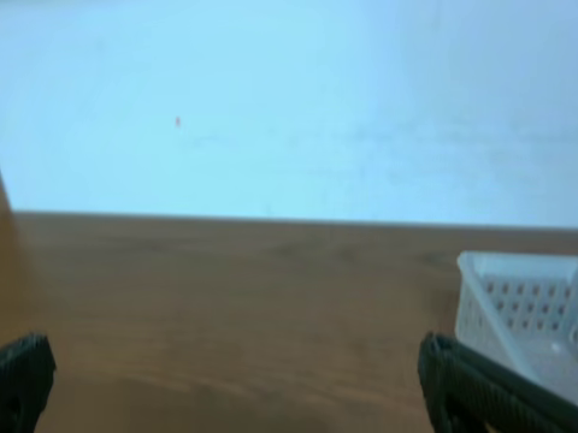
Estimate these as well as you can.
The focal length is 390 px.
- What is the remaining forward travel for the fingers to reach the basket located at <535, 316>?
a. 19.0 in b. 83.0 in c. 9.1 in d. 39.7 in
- c. 9.1 in
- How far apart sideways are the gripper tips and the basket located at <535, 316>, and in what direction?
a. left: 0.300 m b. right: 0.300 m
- b. right: 0.300 m
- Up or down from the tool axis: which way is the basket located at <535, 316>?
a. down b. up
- a. down
